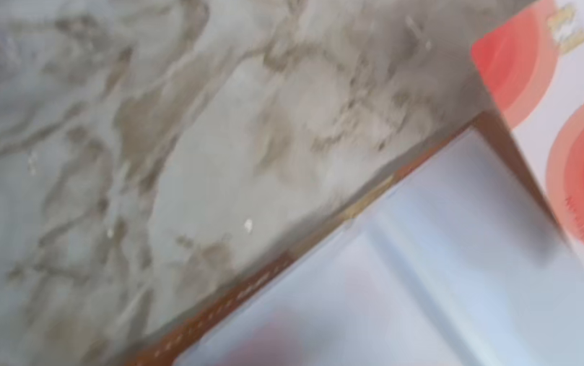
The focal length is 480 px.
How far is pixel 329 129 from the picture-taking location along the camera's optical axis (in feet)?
0.592

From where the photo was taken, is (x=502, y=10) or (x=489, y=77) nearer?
(x=489, y=77)

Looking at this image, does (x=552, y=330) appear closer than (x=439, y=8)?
Yes

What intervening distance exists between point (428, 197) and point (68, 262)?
10.5cm

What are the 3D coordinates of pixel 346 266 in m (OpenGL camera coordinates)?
(0.017, -0.023, -0.147)

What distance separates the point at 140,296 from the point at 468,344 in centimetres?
9.6

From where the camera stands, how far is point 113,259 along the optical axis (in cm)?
15.2

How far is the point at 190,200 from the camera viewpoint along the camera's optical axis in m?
0.162

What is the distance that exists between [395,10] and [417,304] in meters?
0.123

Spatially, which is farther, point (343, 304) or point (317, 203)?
point (317, 203)

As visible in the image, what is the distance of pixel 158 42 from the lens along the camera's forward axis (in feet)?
0.594

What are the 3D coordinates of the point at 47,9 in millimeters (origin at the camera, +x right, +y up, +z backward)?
(-72, 51, -179)

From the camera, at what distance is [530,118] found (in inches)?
5.28

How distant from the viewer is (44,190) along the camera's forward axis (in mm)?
157

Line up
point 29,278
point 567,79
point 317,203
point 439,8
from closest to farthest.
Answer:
point 567,79 → point 29,278 → point 317,203 → point 439,8

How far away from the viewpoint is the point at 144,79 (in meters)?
0.175

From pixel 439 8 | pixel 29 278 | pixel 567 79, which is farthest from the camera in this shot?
pixel 439 8

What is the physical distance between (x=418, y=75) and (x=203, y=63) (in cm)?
8.2

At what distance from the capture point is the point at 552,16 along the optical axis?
124 mm

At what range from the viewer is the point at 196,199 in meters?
0.163

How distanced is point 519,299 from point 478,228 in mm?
26

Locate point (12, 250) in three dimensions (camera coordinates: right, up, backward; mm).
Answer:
(-67, -16, -150)

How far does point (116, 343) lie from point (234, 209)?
0.045m
